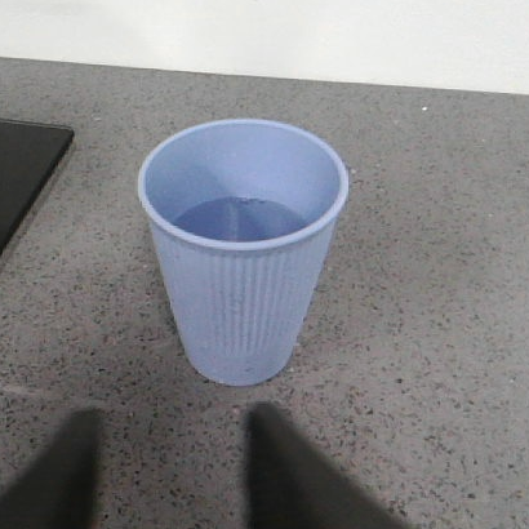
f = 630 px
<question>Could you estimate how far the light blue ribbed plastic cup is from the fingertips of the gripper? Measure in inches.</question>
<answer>4.4</answer>
